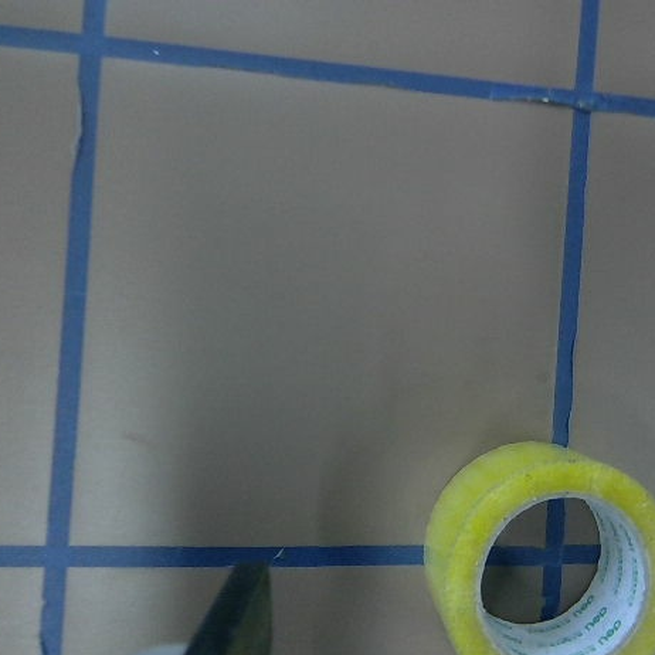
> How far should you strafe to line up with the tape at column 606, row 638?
Right by 77 mm.
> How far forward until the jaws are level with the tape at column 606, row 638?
~139 mm.
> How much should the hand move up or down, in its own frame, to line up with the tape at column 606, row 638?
Down by 98 mm.
